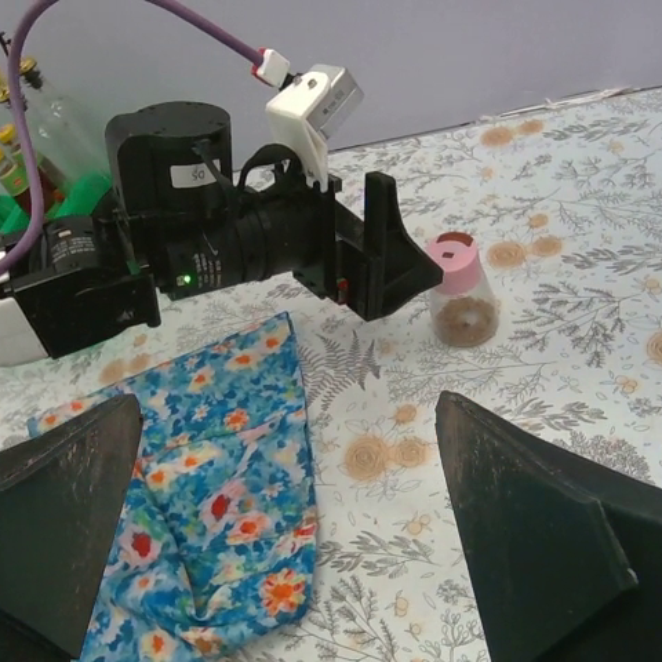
The pink-lidded bottle lies roughly 0.375 m from the fingertips.
The blue floral cloth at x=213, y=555 lies roughly 0.392 m from the fingertips.
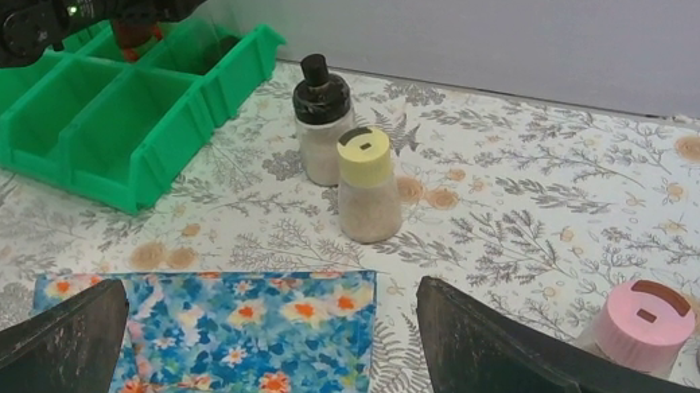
The pink-lidded jar at x=644, y=325 lies roughly 0.282 m from the fingertips.
